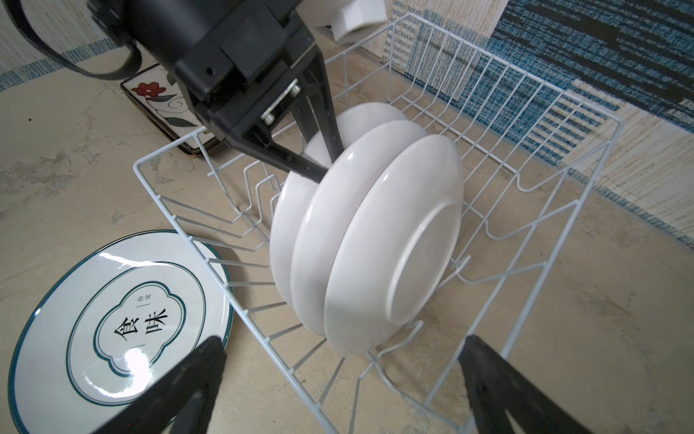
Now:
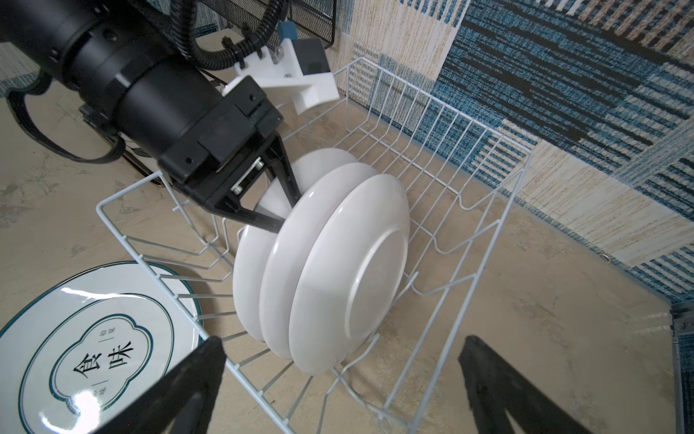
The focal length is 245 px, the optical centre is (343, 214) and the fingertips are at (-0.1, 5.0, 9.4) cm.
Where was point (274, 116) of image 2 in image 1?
[308, 35]
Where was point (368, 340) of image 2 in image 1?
[408, 326]
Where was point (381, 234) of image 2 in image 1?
[434, 207]
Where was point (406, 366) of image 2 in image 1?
[453, 358]
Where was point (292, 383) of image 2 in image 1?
[324, 364]
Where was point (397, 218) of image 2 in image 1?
[452, 190]
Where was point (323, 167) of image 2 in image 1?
[369, 121]
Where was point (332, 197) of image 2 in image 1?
[380, 158]
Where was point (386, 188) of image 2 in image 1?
[441, 153]
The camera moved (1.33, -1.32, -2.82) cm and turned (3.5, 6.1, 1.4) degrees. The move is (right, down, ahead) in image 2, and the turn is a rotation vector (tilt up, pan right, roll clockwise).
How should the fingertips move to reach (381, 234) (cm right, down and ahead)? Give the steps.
Match in image 1: (434, 207)
Lens distortion: small
With the camera's turn undone = (434, 207) rotated by (-3.5, -6.1, -1.4) degrees = (405, 220)
Parallax in x = 405 - 381 = 24 px
Pixels from centre = 405 - 343 = 62 px
Depth = (focal length · move right - pixels from centre · move ahead) / parallax = (245 · 1.33 - 62 · (-2.82)) / 24 = (325.85 - (-174.84)) / 24 = 500.69 / 24 = 20.9 cm
Right of the camera = (x - centre x) · depth / focal length = (381 - 343) · 20.9 / 245 = 3.2 cm
Down from the camera = (y - centre y) · depth / focal length = (234 - 214) · 20.9 / 245 = 1.7 cm
From the fingertips = (right, down, depth) - fingertips = (3.2, 1.7, 20.9) - (-0.1, 5.0, 9.4) = (3.3, -3.3, 11.5) cm
Would the fingertips close on that exact spot? no
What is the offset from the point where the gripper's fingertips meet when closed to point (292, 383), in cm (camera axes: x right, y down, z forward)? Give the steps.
Match in image 1: (324, 364)
Lens distortion: small
With the camera's turn undone = (324, 364) rotated by (-3.5, -6.1, -1.4) degrees = (300, 388)
Parallax in x = 300 - 292 = 8 px, too small to triangulate
Estimated depth ≈ 27.7 cm
Right of the camera ≈ -5.7 cm
Down from the camera ≈ 18.0 cm
From the fingertips = (right, down, depth) - fingertips = (-5.7, 18.0, 27.7) - (-0.1, 5.0, 9.4) = (-5.6, 13.0, 18.3) cm
Would the fingertips close on that exact spot? no
